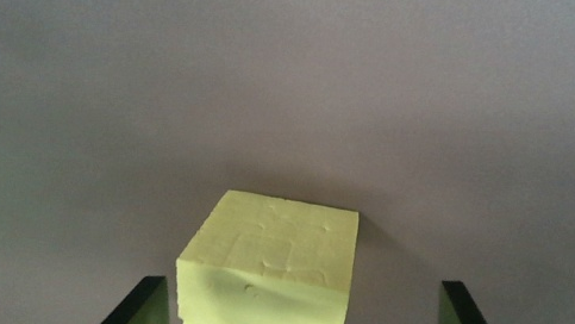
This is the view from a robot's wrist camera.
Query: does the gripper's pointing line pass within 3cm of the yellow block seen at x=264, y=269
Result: Yes
